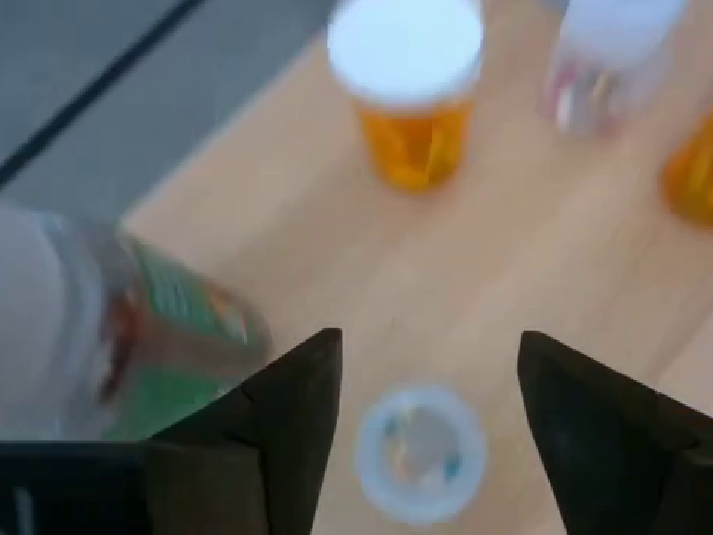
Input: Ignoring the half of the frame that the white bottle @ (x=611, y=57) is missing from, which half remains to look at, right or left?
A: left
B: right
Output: B
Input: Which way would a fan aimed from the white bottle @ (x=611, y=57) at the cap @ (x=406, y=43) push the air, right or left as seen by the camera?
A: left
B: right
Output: A
